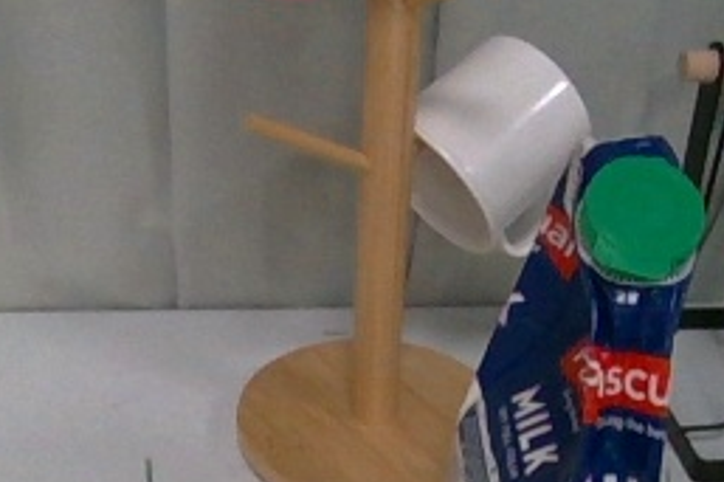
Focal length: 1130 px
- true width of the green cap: 1.1 inches
